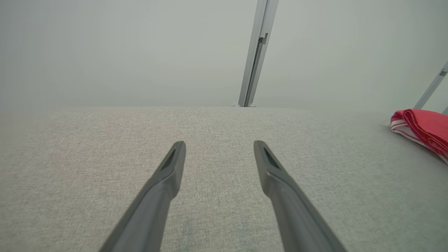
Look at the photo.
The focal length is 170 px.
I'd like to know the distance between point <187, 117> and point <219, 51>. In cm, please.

33.1 cm.

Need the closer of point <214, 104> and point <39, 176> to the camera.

Point <39, 176>.

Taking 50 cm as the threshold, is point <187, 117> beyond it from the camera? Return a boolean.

False

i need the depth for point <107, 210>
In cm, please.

14.8 cm.

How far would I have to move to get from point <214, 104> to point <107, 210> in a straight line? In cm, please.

53.4 cm.

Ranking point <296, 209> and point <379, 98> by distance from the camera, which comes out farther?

Point <379, 98>.

